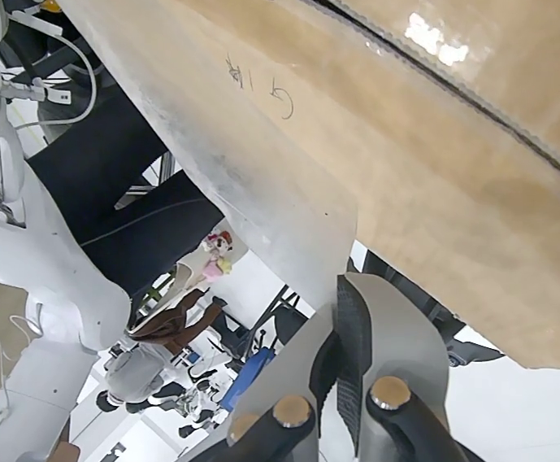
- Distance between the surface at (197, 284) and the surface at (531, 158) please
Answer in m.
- 1.189 meters
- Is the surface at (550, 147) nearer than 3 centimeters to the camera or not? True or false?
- False
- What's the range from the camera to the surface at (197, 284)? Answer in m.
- 1.218 meters
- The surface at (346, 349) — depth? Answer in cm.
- 10.5 centimeters
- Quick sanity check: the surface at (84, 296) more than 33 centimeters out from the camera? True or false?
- True
